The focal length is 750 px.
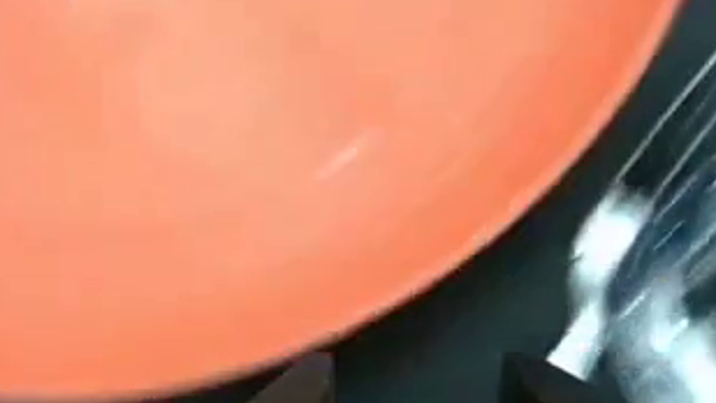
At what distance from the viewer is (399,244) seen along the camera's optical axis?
14.9 centimetres

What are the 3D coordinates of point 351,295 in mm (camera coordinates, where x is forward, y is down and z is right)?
(137, 18, -1)

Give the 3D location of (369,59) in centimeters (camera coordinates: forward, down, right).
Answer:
(17.6, -3.3, 0.3)

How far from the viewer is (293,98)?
176mm

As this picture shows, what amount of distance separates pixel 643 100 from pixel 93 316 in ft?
0.418

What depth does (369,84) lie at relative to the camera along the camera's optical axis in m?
0.174

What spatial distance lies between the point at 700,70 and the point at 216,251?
114 mm

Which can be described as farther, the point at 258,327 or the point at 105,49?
the point at 105,49

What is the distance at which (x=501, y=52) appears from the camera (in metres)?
0.168

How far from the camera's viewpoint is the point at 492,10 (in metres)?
0.173

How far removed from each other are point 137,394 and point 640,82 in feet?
0.409

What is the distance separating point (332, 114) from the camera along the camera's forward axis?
0.173 metres

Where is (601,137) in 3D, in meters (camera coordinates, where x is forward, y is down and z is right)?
(0.166, -0.014, 0.053)

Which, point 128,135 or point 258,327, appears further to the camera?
point 128,135

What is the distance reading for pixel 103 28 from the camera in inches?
7.39

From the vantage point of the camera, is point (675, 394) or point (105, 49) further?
point (105, 49)

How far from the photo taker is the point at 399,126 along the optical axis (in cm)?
16.9

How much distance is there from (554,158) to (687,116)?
0.048 meters

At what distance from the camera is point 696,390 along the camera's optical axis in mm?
146

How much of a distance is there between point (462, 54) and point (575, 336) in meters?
0.067

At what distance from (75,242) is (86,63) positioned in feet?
0.152
